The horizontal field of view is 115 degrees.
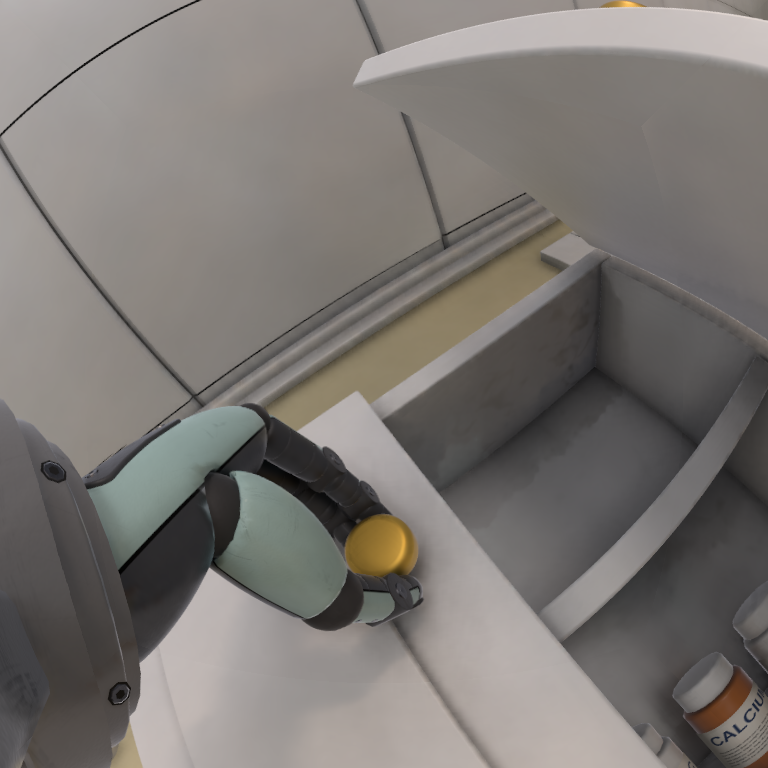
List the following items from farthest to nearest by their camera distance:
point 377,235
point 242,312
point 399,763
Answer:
point 377,235
point 242,312
point 399,763

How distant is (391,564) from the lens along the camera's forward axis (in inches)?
4.97

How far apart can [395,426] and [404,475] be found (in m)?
0.064

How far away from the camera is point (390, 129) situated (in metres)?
0.392

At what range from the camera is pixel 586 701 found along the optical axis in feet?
0.291

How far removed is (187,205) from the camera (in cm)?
33.8

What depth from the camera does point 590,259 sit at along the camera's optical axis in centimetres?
26.6

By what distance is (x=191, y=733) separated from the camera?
0.365ft

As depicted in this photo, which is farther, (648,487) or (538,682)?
(648,487)

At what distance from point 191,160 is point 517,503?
17.83 inches

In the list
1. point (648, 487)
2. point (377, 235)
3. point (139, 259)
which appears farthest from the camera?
point (377, 235)

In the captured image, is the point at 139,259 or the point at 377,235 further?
the point at 377,235

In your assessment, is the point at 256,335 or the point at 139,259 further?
the point at 256,335

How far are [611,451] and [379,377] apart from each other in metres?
0.270

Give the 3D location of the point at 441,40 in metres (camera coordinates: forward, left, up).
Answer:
(0.084, -0.018, 0.108)

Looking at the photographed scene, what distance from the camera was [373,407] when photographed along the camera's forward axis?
0.795 feet

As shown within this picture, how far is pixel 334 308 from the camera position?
0.504m

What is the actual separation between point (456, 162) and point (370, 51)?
0.196m

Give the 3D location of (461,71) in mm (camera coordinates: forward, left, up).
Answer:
(84, -23, 92)

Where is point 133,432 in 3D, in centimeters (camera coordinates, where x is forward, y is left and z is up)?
(44.6, 34.6, -6.7)

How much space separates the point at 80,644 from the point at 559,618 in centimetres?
16.7

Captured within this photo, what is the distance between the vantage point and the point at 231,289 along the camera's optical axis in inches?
16.43

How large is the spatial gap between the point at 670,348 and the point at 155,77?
528mm
